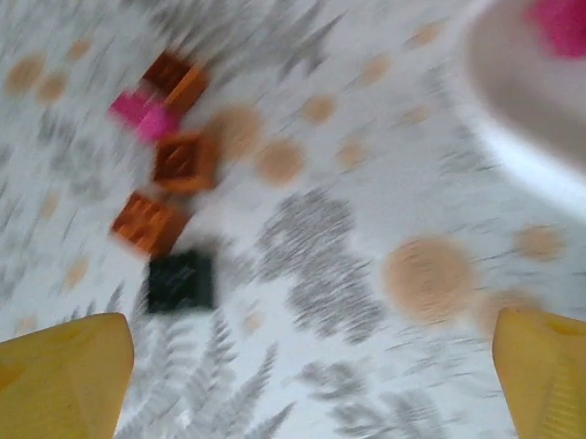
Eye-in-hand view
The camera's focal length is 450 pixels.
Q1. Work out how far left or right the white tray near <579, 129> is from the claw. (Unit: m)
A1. right 0.133

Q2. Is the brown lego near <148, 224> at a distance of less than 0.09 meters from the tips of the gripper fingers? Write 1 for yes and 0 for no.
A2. 0

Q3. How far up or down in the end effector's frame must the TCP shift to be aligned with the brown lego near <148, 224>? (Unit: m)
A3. down 0.068

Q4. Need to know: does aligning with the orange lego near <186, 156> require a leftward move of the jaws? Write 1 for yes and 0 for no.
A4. 1

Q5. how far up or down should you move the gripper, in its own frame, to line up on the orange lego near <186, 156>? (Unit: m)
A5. down 0.037

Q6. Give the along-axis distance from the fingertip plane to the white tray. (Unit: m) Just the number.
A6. 0.135

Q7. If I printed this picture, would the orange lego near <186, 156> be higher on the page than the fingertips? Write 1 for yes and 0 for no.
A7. 1

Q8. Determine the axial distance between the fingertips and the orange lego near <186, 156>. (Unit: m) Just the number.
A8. 0.172

